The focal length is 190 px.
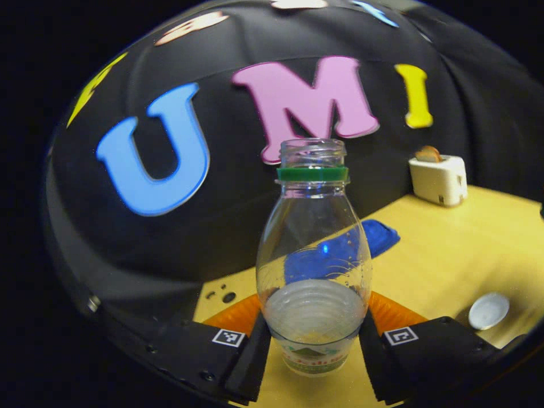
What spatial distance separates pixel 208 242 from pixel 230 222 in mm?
103

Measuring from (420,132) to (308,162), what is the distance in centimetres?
69.6

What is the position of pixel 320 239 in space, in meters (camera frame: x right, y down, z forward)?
(0.019, 0.017, 0.071)

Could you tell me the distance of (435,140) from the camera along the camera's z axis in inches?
18.22

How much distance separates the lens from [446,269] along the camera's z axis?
23.5 cm

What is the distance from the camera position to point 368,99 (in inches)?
15.80

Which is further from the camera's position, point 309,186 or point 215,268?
point 215,268

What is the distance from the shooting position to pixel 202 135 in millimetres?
395

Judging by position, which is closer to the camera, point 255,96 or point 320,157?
point 320,157

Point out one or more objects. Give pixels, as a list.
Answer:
- clear water bottle [313, 238]

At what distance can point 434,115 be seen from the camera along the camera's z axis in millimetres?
412

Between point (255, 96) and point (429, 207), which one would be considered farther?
point (429, 207)

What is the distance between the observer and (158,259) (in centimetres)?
49.8

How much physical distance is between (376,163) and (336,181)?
53.9cm

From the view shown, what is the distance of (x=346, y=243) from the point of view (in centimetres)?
7.1

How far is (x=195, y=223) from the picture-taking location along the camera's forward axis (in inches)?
19.03

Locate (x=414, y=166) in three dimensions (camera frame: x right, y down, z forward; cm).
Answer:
(50.7, -16.2, 50.4)

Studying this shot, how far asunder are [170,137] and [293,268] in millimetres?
466
